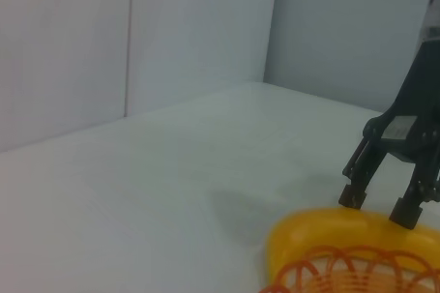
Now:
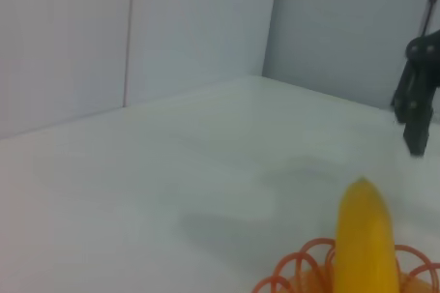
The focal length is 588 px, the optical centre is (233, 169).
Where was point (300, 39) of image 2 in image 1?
[300, 44]
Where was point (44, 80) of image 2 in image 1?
[44, 91]
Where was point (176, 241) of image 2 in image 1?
[177, 251]
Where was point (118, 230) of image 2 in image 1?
[119, 241]
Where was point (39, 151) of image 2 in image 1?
[40, 162]
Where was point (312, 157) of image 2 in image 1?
[314, 163]
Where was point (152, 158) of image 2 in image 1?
[153, 167]
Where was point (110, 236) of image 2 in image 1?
[111, 247]
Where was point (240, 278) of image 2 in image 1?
[241, 287]
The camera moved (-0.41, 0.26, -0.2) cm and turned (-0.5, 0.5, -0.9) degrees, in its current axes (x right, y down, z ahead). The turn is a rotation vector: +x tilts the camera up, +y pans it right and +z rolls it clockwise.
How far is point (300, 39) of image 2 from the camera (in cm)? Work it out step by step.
Match in image 1: (300, 44)
Lens distortion: small
Without the rotation = (300, 44) rotated by (0.5, -0.5, 0.9) degrees = (297, 40)
Disparity in x = 297 − 300 = -3 px, too small to triangulate
Depth ≈ 103.3 cm
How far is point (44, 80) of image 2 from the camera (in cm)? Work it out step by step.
Match in image 1: (44, 91)
Lens distortion: small
Without the rotation = (44, 91) rotated by (0.5, -0.5, 0.9) degrees = (39, 83)
Disparity in x = 39 − 44 = -5 px, too small to triangulate
Depth ≈ 62.8 cm
